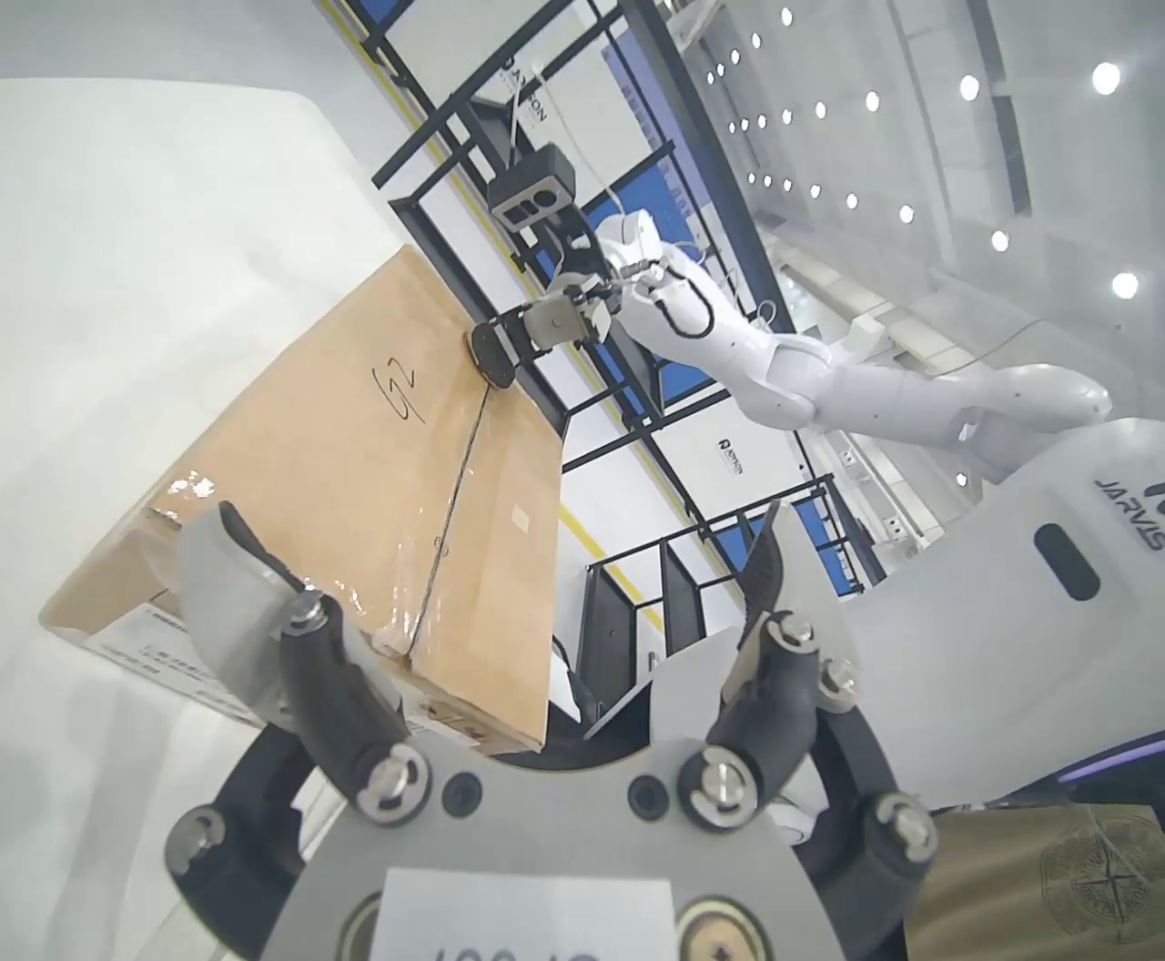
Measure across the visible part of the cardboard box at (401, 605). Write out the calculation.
Actual size ~ 23.3 cm
Endpoints: (214, 423), (542, 742)
Size in pixels = sqrt((542 - 214)**2 + (742 - 423)**2) = 458 px
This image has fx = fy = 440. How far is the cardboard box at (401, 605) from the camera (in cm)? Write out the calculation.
Distance = focal length * actual size / size in pixels = 440 * 23.3 / 458 = 22.4 cm
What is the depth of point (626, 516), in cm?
276.3
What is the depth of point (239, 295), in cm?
37.9
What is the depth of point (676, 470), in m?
3.744
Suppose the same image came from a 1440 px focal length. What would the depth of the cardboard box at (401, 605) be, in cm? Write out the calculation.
Distance = focal length * actual size / size in pixels = 1440 * 23.3 / 458 = 73.3 cm
